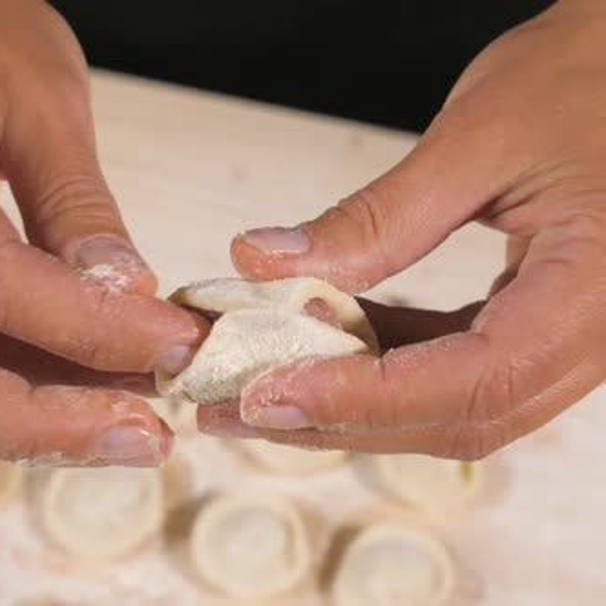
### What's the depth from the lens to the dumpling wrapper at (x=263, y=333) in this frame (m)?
0.343 meters.

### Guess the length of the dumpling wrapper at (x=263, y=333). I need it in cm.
4.8 centimeters.

